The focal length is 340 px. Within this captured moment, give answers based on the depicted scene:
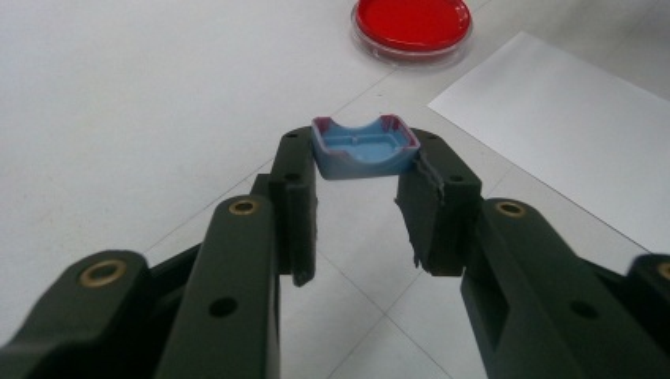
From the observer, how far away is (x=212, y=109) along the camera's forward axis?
198mm

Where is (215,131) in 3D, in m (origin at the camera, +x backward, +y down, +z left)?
(-0.189, -0.032, 0.066)

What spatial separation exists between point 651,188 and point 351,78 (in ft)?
0.55

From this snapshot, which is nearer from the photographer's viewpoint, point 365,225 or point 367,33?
point 365,225

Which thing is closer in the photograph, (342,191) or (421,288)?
(421,288)

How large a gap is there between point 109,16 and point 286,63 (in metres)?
0.14

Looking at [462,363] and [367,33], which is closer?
[462,363]

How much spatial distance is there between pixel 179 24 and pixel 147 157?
121mm

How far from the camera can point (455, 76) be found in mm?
214

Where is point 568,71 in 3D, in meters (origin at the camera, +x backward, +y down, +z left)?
(-0.217, -0.075, -0.149)

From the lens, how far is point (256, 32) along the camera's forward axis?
23.9cm

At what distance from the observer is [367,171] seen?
7.7 cm

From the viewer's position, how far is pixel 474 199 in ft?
0.22

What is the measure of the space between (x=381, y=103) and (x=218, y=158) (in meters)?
0.10

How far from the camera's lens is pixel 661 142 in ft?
0.61

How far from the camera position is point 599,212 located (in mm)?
163

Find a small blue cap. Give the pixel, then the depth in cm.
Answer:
[365,147], 8.3 cm

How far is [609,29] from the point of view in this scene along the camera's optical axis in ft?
0.79
